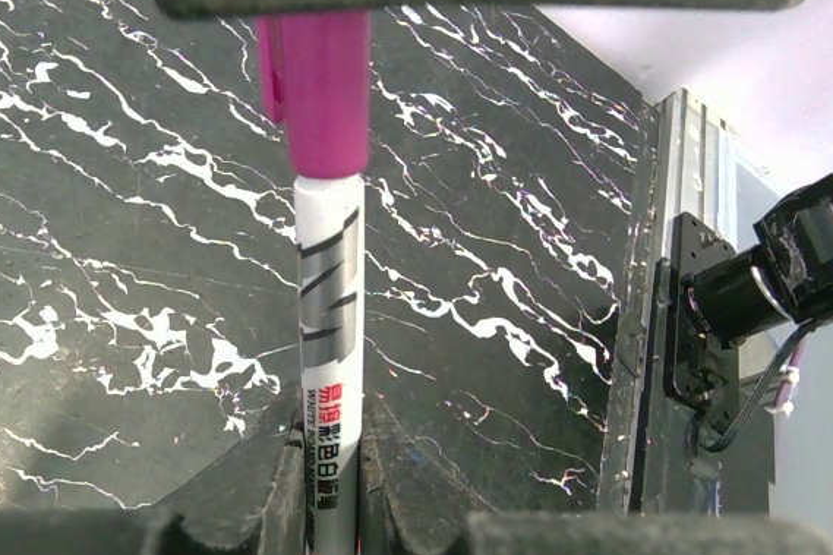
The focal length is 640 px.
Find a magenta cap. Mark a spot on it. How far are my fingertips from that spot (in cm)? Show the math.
Where the fingertips would meet: pixel (332, 399), depth ≈ 14.9 cm
Magenta cap: pixel (316, 43), depth ≈ 7.3 cm
Ahead = object depth - fingertip depth = 7.3 - 14.9 = -7.6 cm
Right of the fingertips ≈ -0.1 cm
Down from the fingertips ≈ -5.0 cm
Straight-line distance = √(ahead² + right² + down²) = √((-7.6)² + (-0.1)² + (-5.0)²) = 9.1 cm
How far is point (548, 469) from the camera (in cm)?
37.9
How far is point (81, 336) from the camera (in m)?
0.284
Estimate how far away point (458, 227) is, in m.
0.429
